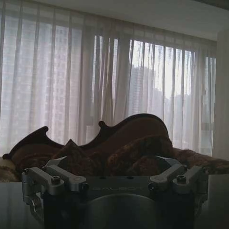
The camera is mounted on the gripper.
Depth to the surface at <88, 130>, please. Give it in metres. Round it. 2.45 m.
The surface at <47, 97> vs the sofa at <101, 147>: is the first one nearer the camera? no
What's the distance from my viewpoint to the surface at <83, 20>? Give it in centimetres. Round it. I'd say 243 cm.
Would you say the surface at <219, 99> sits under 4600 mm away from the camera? yes
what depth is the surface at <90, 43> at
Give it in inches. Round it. Roughly 97 in from the viewpoint.
